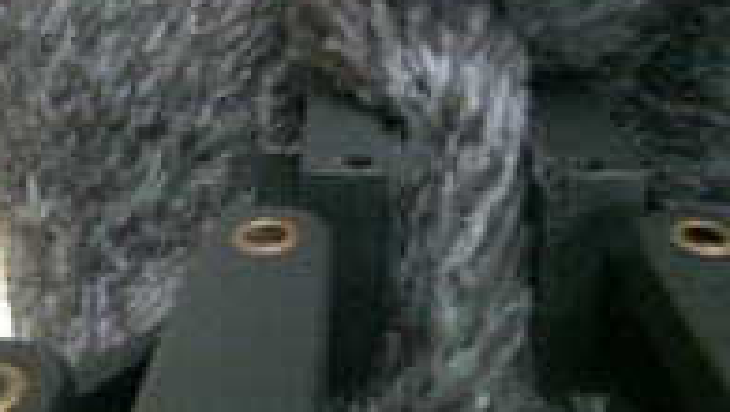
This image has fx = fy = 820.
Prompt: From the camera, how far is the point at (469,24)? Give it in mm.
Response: 89 mm

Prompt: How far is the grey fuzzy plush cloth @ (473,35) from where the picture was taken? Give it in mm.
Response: 88 mm

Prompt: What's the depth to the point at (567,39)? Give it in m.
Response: 0.094 m

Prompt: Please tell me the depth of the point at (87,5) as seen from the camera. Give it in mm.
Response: 105 mm

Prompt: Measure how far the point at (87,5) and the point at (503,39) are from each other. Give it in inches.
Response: 2.2 in

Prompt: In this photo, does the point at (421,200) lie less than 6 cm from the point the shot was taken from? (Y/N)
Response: N

